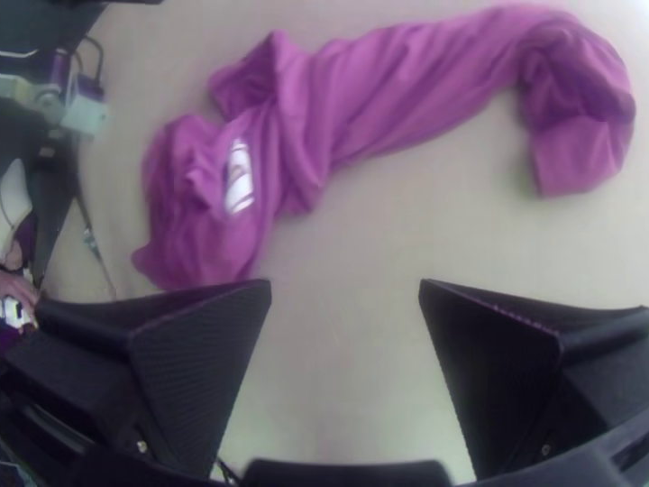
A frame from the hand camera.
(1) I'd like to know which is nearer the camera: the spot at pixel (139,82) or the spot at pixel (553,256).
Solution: the spot at pixel (553,256)
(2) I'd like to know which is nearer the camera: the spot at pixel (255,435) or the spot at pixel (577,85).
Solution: the spot at pixel (577,85)
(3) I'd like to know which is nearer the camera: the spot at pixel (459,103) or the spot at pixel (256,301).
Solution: the spot at pixel (256,301)
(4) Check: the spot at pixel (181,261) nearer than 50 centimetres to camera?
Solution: yes
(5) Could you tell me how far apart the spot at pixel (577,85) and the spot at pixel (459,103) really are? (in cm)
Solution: 9.1 centimetres
